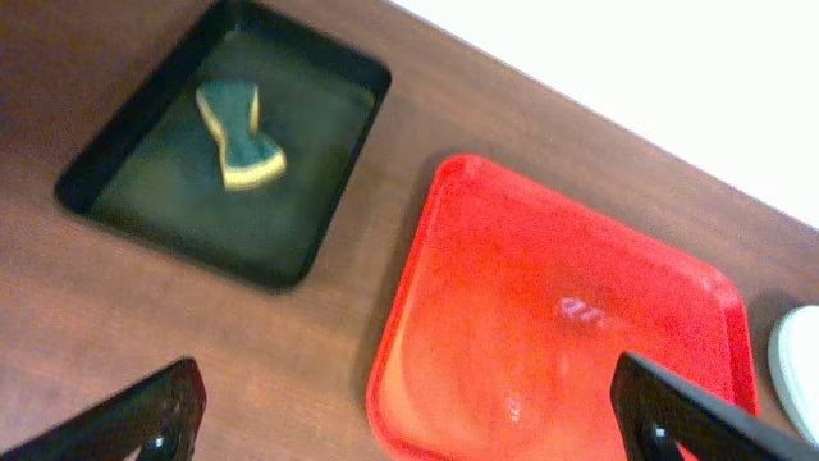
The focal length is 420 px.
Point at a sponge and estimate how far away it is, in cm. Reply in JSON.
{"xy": [251, 155], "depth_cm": 35.8}
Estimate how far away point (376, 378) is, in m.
0.337
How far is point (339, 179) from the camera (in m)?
0.404
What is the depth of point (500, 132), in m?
0.503
